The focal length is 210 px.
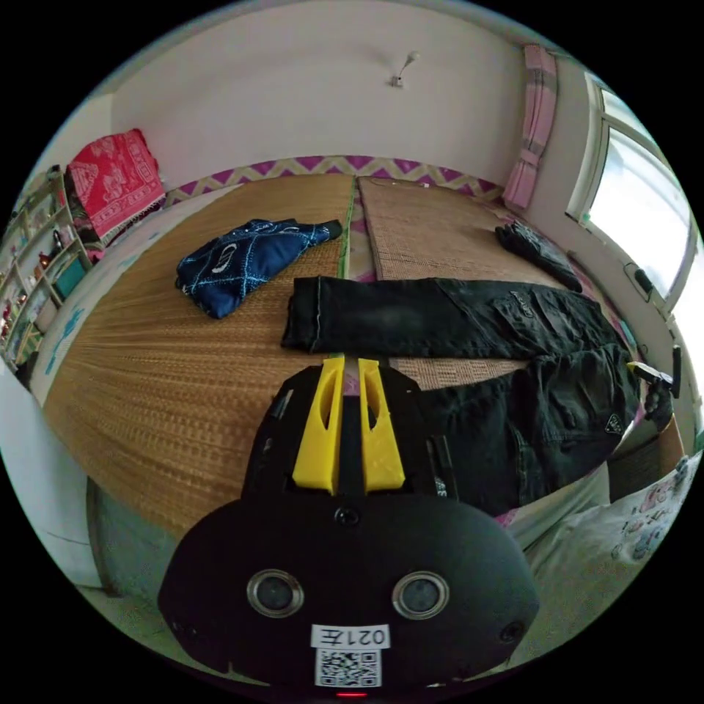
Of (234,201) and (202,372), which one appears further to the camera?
(234,201)

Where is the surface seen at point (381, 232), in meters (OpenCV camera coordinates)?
(0.099, -0.476, 0.685)

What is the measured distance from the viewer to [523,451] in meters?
0.269

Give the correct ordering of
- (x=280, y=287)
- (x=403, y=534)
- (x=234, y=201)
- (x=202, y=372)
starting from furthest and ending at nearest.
(x=234, y=201) > (x=280, y=287) > (x=202, y=372) > (x=403, y=534)

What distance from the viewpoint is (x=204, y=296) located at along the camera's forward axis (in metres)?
0.380

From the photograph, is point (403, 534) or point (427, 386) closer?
point (403, 534)

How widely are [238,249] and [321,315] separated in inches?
10.94

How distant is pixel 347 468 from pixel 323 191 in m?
1.469

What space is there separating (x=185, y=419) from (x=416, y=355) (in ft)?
1.398

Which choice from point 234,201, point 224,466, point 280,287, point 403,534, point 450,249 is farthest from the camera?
point 234,201

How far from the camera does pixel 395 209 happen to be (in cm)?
90.6

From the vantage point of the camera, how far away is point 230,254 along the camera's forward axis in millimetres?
405

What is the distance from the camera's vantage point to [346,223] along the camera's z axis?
68.9 cm

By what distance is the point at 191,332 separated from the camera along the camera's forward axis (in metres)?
0.376

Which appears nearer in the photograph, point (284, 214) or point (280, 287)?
point (280, 287)

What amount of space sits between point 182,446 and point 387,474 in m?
0.353

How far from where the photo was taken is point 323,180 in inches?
53.42

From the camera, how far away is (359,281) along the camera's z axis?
46.8cm

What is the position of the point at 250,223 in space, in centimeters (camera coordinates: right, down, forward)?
(-36.7, -47.8, 58.0)

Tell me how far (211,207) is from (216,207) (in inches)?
2.50

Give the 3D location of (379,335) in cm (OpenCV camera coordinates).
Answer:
(4.6, -4.6, 38.5)

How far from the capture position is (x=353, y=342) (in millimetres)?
366

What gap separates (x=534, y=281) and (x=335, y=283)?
2.599 ft
